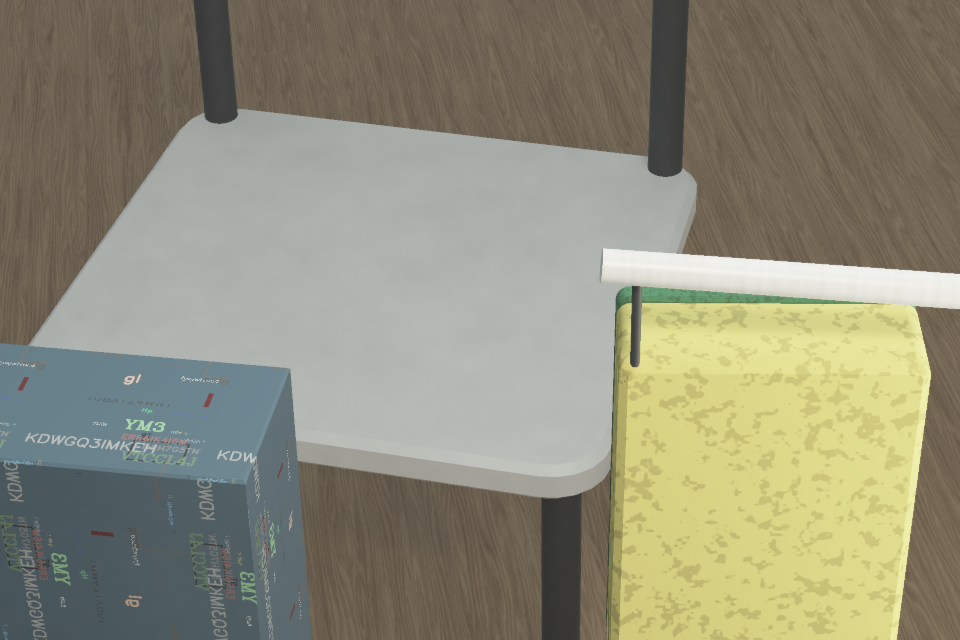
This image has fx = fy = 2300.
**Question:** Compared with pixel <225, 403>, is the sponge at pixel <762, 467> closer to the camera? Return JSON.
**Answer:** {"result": true}

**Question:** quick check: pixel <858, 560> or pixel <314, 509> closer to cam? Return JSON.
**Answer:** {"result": "pixel <858, 560>"}

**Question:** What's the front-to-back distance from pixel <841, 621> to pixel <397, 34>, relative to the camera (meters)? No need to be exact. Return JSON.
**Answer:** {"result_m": 2.5}

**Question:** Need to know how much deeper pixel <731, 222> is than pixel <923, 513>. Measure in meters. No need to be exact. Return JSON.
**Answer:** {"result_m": 0.4}

